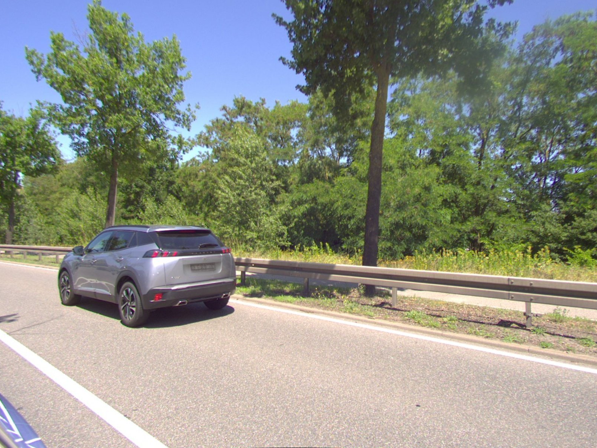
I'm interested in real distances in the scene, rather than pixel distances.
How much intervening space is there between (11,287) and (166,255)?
7.63m

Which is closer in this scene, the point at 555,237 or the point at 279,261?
the point at 279,261

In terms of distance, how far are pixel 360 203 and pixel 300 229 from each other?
9733 millimetres

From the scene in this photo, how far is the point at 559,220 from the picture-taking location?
15.7 m

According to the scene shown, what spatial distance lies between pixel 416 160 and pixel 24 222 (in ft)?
119

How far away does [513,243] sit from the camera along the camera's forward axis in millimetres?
15975

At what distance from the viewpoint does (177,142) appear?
1417 cm

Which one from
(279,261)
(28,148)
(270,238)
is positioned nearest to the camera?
(279,261)

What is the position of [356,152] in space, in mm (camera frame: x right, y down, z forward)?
(3743, -4475, 23972)

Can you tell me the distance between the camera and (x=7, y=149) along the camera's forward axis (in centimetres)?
2091

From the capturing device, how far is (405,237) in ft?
54.3

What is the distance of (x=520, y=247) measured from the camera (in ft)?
47.5

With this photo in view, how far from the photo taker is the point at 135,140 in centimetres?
1435

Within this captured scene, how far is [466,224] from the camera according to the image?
62.9 feet

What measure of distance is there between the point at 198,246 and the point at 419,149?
50.9 feet

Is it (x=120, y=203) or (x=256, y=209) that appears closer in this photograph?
(x=256, y=209)

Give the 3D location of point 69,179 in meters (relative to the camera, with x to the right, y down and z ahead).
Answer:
(-24.67, -4.62, 40.11)

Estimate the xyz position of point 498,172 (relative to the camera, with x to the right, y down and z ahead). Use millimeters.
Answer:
(8864, -2200, 16489)

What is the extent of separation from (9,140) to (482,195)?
24.9 m

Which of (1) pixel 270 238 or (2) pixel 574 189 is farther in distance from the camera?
(1) pixel 270 238

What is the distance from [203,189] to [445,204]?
63.2ft

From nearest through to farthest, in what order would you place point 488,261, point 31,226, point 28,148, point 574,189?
point 488,261 < point 574,189 < point 28,148 < point 31,226

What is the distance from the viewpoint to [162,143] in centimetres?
1411
